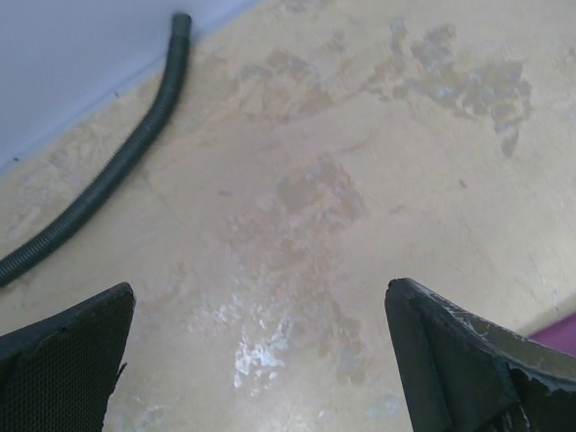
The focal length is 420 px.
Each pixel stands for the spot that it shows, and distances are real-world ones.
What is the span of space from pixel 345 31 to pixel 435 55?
10.6cm

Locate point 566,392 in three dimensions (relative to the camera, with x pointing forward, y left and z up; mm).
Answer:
(62, -42, -26)

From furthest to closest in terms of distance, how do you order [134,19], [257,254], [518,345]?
[134,19]
[257,254]
[518,345]

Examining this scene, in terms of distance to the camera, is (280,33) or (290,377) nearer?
(290,377)

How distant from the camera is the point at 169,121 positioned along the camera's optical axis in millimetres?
477

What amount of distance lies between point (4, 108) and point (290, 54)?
32.5 cm

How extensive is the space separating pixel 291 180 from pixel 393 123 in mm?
123

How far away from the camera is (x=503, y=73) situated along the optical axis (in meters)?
0.445

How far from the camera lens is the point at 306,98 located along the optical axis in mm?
465

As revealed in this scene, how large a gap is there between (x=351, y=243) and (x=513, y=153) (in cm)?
18.6

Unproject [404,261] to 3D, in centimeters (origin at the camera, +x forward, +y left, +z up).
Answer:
(39.4, -10.9, -4.3)

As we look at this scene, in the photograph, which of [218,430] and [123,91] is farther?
[123,91]

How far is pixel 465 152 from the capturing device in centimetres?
42.2

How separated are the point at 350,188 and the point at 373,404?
0.659ft

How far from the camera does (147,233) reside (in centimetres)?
43.6

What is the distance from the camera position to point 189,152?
0.461m

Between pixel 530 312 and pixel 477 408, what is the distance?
12.95 inches

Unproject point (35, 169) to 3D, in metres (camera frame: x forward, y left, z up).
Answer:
(0.481, 0.291, 0.054)

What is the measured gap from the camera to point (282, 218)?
0.423 m

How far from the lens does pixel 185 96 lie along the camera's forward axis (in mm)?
486

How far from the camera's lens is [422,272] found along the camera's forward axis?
1.275 ft

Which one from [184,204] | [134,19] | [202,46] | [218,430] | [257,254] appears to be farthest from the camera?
[202,46]

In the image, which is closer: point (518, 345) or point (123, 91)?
point (518, 345)
